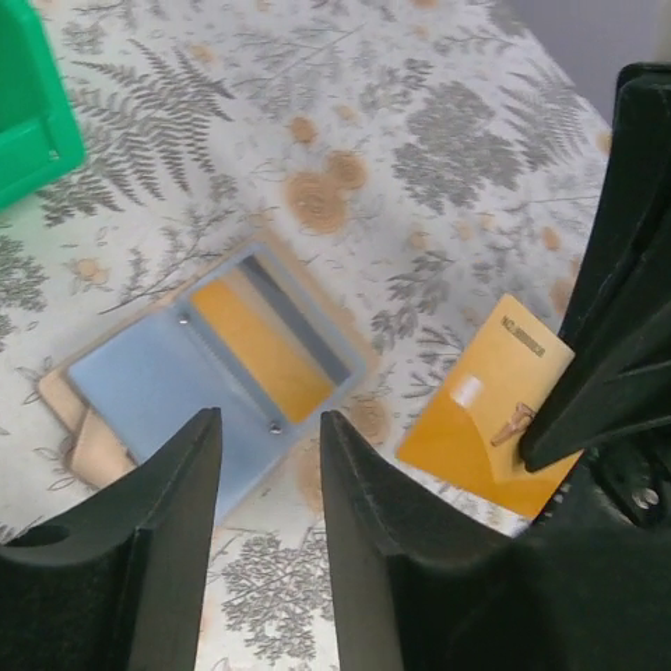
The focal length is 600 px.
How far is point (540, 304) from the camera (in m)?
0.44
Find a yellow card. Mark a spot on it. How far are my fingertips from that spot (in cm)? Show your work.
Where the fingertips would meet: at (270, 417), depth ≈ 14.9 cm
Yellow card: at (505, 373), depth ≈ 17.2 cm
Forward = object depth - fingertip depth = 17.2 - 14.9 = 2.3 cm
Right of the fingertips ≈ 6.7 cm
Down from the fingertips ≈ -0.9 cm
Straight-line distance = sqrt(forward^2 + right^2 + down^2) = sqrt(2.3^2 + 6.7^2 + (-0.9)^2) = 7.1 cm
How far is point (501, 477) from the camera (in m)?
0.19
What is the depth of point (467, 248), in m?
0.43
